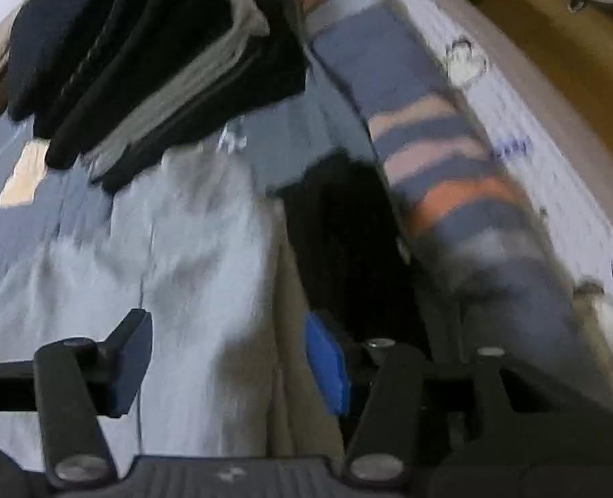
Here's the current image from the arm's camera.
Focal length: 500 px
What depth would a depth sensor at the camera report for the bed at (x=493, y=31)?
[a] 83.6 centimeters
[b] 41.5 centimeters
[b]
For the log: distance between point (x=471, y=247) and the bed at (x=493, y=31)?
[a] 25.2 centimeters
[b] 12.9 centimeters
[c] 6.6 centimeters
[d] 3.4 centimeters
[a]
Could you check which is nearer to the camera, point (x=471, y=247) or point (x=275, y=120)?
[a] point (x=275, y=120)
[b] point (x=471, y=247)
[b]
Need the closer of point (x=279, y=447) and point (x=307, y=28) to the camera.
[a] point (x=307, y=28)
[b] point (x=279, y=447)
[b]
please estimate depth for point (x=601, y=264)
[a] 17.2 centimeters
[b] 26.2 centimeters
[c] 40.0 centimeters
[d] 61.0 centimeters
[b]
Which of point (x=316, y=413) and point (x=254, y=40) is at the greater distance from the camera?
[a] point (x=254, y=40)
[b] point (x=316, y=413)
[a]
Give me the direct distance from point (x=601, y=264) to point (x=275, y=120).
[a] 33.5 centimeters
[b] 47.0 centimeters
[a]
